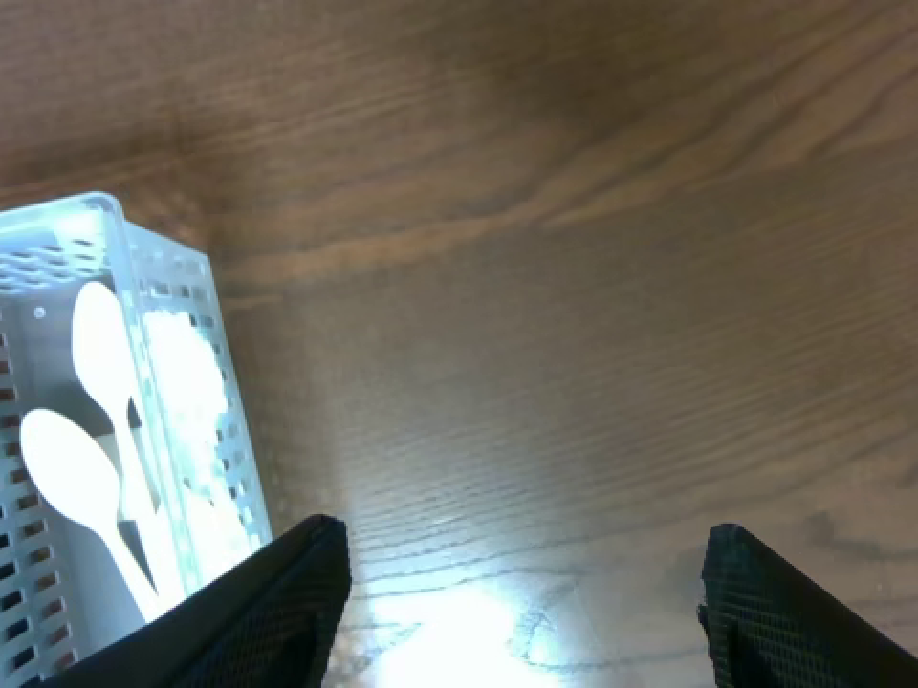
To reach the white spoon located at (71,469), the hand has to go left.
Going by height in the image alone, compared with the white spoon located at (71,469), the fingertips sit lower.
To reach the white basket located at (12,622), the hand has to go left.
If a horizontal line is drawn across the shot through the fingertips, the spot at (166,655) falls below it.
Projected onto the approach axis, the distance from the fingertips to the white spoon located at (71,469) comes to 17.2 cm.
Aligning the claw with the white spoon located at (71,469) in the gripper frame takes 21.9 cm to the left and 10.9 cm down.
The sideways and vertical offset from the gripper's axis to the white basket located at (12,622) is 23.3 cm to the left and 16.2 cm down.
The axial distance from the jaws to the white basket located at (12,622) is 12.8 cm.
